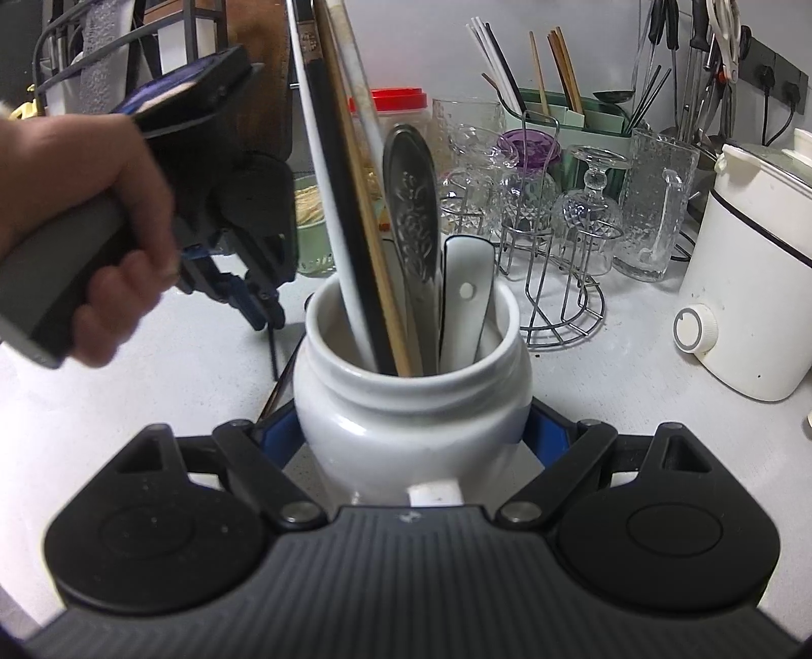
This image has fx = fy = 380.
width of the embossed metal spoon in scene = 11 millimeters
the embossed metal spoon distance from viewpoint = 90 millimeters
